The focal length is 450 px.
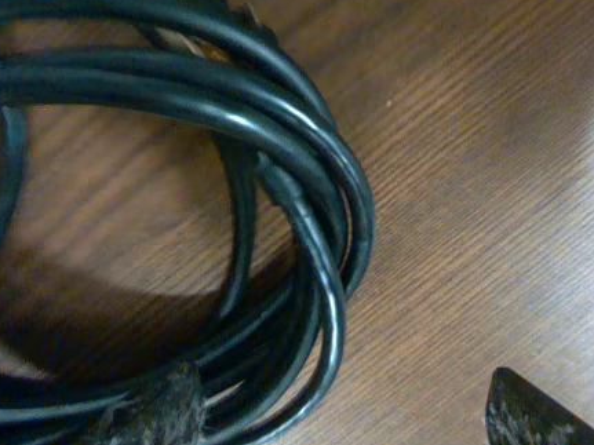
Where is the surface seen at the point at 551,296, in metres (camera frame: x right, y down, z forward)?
(0.081, 0.024, 0.133)

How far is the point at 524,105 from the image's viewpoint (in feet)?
0.389

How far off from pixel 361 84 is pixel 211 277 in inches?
2.59

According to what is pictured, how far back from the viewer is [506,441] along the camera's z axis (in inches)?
3.19

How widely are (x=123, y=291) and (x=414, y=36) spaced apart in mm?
103

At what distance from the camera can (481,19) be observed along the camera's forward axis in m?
0.113

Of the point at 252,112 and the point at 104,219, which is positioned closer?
the point at 252,112

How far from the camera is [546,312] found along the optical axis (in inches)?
5.29

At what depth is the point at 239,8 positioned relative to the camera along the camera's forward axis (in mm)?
111

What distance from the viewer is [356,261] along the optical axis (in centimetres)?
11.4

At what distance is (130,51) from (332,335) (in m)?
0.078

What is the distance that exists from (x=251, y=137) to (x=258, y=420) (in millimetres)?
86

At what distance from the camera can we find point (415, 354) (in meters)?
0.136

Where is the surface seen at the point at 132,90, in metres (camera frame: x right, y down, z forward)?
(-0.031, -0.026, 0.091)

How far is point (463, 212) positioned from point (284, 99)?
64 millimetres

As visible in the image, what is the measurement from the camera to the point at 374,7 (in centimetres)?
11.2

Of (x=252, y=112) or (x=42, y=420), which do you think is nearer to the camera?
(x=252, y=112)

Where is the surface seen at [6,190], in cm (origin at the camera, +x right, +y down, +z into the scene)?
(-7.0, -0.8, 11.7)

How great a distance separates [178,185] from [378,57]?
0.061 meters

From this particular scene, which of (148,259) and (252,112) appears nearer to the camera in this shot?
(252,112)

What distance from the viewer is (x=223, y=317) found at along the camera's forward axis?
0.420 ft
